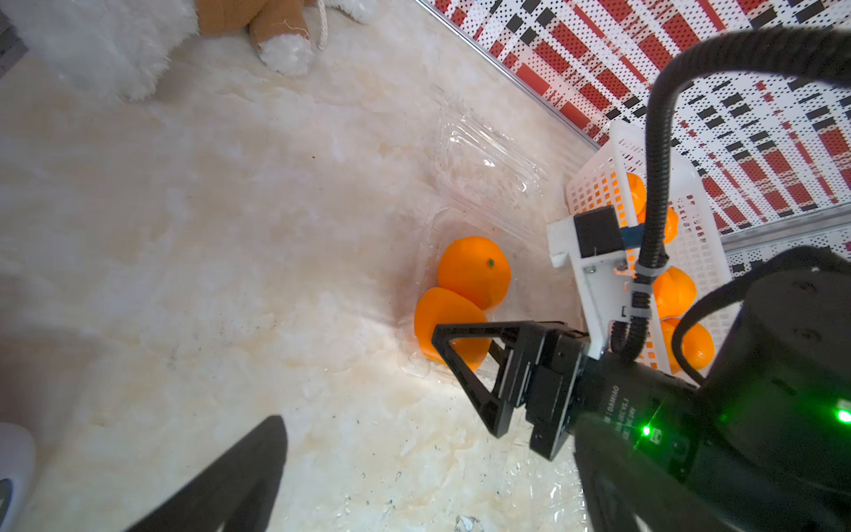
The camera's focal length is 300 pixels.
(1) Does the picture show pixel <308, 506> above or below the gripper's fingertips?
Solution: below
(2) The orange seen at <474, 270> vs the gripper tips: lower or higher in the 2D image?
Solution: higher
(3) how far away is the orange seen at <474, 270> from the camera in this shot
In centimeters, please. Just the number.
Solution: 28
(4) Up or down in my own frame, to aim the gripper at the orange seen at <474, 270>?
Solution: down
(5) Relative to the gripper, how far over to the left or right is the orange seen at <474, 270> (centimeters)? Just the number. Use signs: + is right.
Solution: 4
